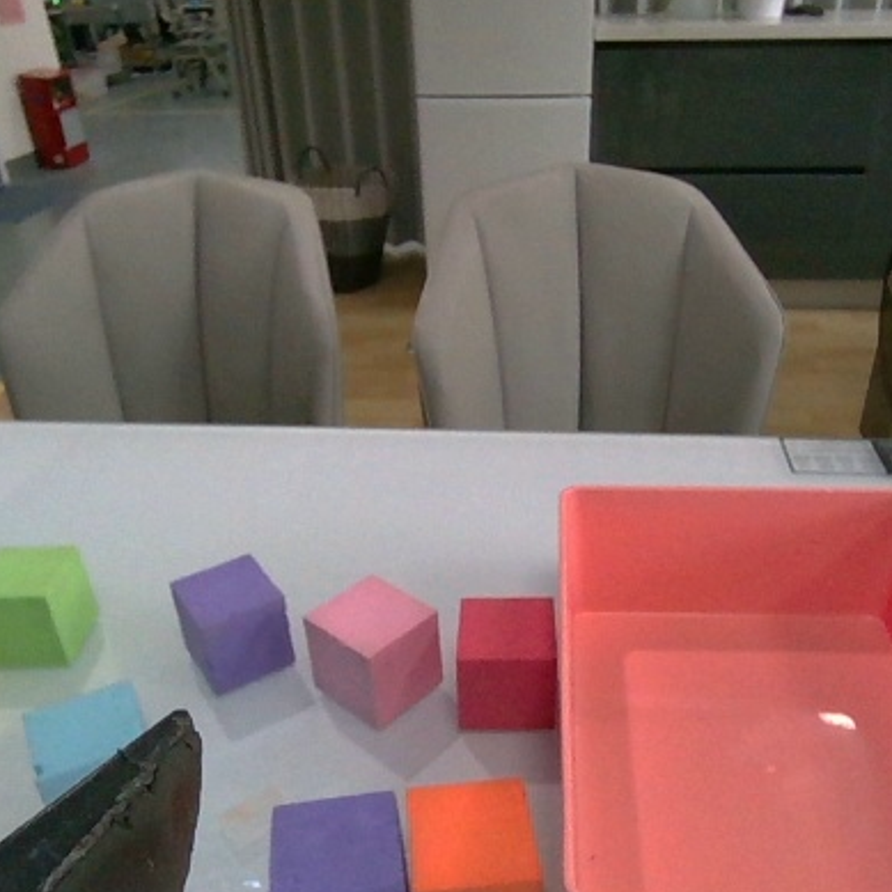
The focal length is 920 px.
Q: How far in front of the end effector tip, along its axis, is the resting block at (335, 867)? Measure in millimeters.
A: Roughly 211mm
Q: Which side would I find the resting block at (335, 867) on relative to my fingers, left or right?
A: Left
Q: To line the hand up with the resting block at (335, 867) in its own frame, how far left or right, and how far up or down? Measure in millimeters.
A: Left by 85mm, down by 266mm
